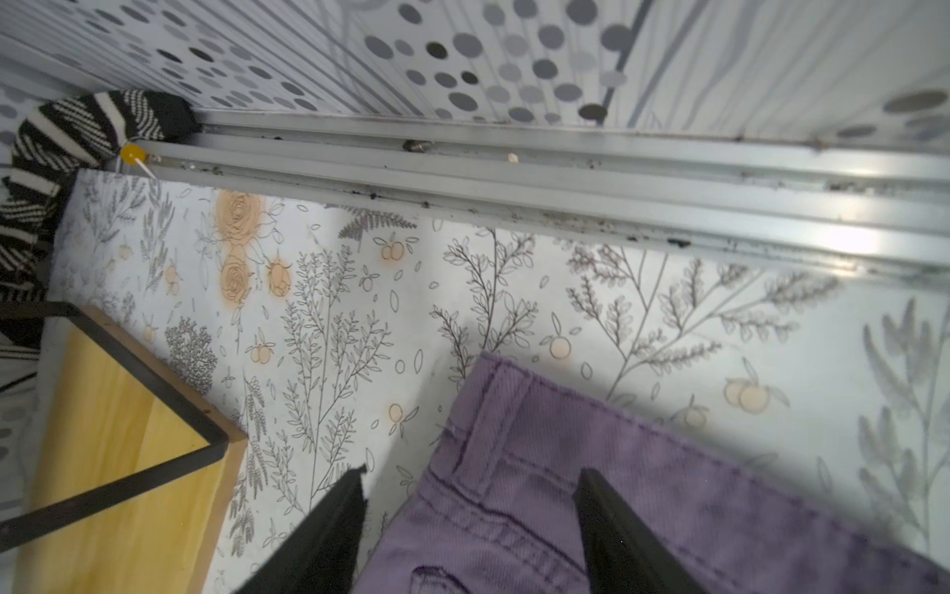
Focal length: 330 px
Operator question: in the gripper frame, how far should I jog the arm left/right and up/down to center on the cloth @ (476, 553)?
Move 0.2cm right and 5.9cm down.
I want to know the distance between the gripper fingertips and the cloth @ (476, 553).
My estimate: 6.1cm.
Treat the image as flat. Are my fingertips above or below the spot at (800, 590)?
The fingertips appear above the spot at (800, 590) in the image.
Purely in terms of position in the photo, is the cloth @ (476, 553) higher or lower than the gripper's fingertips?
The cloth @ (476, 553) is lower in the photo.
